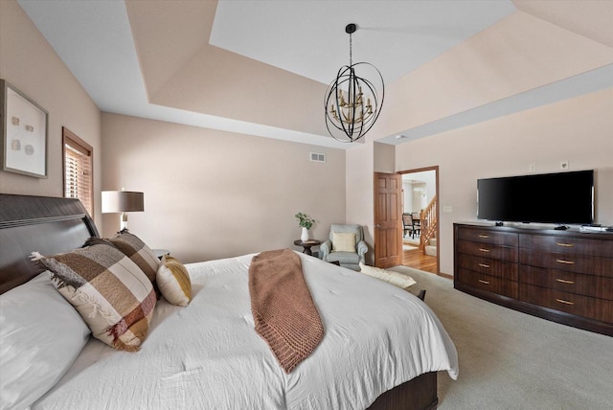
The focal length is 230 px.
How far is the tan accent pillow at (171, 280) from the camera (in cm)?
145.8
